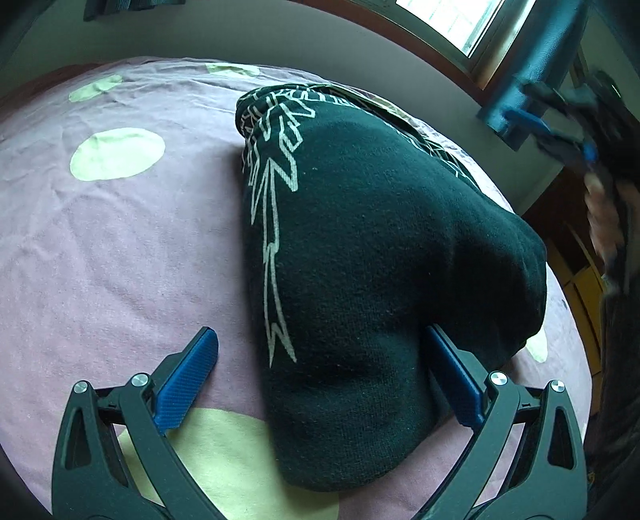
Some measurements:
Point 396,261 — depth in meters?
0.090 m
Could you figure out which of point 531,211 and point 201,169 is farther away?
Point 531,211
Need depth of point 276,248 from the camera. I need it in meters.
0.104 m
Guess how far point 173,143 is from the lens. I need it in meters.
0.189 m
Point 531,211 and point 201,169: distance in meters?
1.977 m
